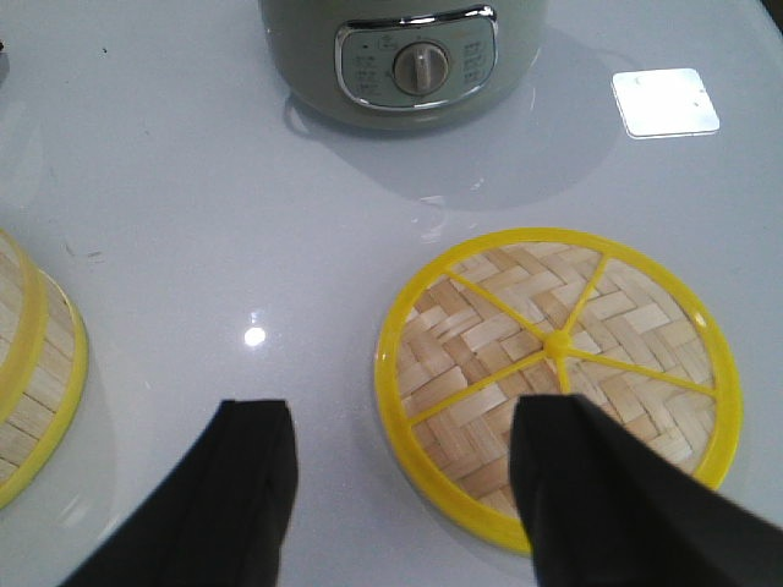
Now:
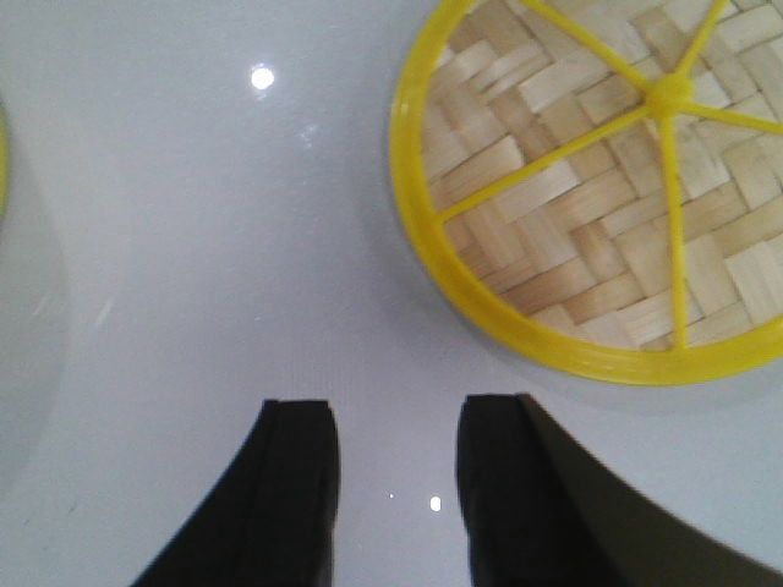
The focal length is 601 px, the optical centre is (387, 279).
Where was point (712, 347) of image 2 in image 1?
hidden
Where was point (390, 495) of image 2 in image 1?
out of view
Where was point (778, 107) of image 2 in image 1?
[633, 354]
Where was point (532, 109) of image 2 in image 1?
[471, 349]
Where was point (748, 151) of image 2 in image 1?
[616, 381]
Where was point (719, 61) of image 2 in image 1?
[591, 325]
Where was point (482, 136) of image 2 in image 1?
[439, 366]
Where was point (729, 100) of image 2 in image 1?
[600, 349]
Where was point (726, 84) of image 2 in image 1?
[597, 339]
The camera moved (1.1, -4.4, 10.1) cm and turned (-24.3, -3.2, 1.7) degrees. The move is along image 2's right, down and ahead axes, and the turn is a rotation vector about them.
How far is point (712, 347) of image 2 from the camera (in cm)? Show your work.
Same point in image 1: hidden, so can't triangulate
Depth by eye ≈ 24.3 cm
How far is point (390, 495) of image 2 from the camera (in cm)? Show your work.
Same point in image 1: out of view, so can't triangulate
Depth by eye ≈ 26.7 cm
